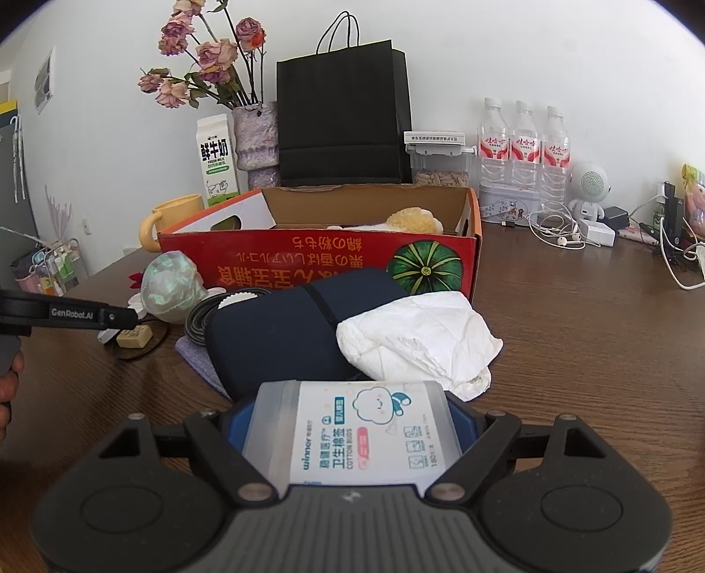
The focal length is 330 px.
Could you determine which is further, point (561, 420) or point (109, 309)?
point (109, 309)

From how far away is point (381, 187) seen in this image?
1.429ft

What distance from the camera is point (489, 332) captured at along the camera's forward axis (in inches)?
8.99

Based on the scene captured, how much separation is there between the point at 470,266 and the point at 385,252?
0.216 ft

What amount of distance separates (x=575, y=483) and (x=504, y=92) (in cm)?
67.6

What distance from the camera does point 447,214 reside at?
0.427 meters

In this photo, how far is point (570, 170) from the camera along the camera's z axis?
470 mm

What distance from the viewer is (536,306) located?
0.889ft

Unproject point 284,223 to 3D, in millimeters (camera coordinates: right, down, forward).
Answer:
(-113, -154, 513)

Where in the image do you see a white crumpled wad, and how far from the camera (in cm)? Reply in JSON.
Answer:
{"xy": [414, 337], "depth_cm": 18.9}

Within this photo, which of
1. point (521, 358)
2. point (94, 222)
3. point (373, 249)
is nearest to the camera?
point (521, 358)

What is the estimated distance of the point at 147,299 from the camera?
0.248 metres

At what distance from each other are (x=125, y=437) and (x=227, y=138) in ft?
2.257

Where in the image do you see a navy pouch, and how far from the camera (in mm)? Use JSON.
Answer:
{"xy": [291, 330], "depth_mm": 187}

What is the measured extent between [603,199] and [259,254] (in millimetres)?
606

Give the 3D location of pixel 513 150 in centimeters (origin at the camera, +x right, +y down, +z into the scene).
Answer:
(29.2, -30.7, 49.4)

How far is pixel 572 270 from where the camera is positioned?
337 millimetres

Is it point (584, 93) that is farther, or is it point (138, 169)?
point (138, 169)

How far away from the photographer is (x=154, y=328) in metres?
0.276
